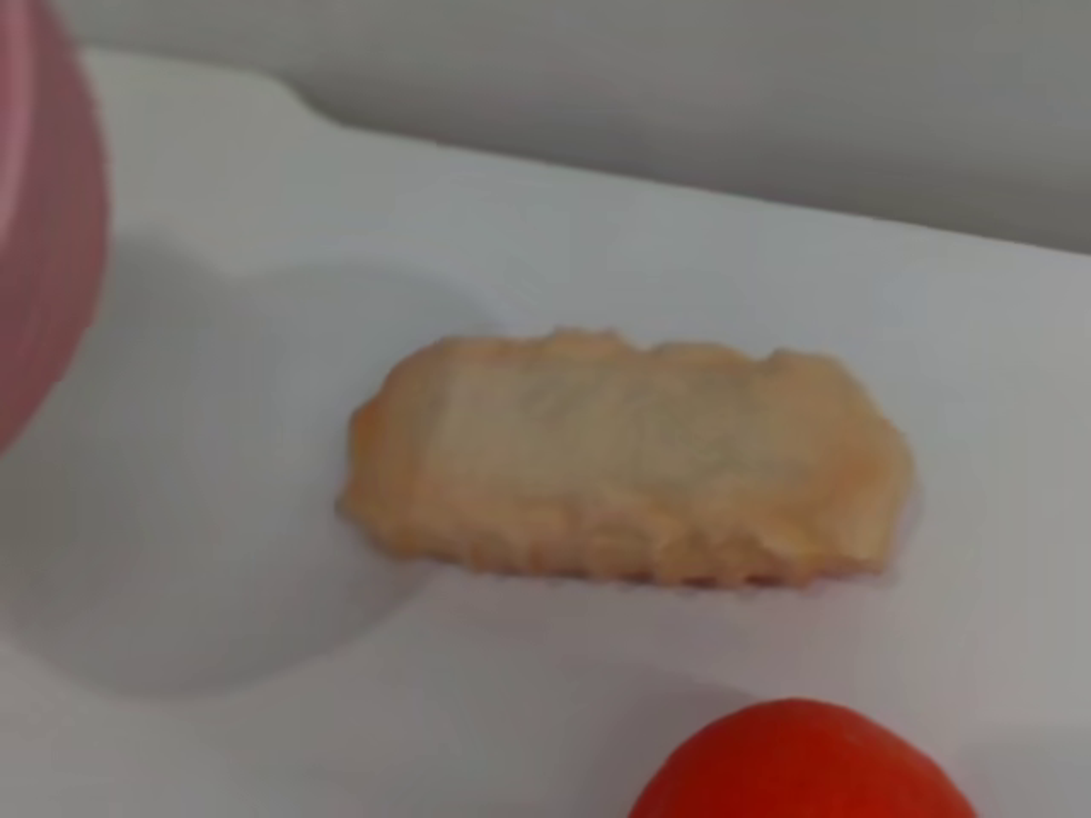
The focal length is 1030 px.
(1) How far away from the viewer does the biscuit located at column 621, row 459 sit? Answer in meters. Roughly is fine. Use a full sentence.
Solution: Along the camera's viewing axis, the biscuit located at column 621, row 459 is 0.26 m out.
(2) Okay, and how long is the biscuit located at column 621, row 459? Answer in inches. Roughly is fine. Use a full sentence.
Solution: Along its longest axis, the biscuit located at column 621, row 459 measures 6 in.
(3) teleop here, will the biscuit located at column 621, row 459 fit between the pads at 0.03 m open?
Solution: No
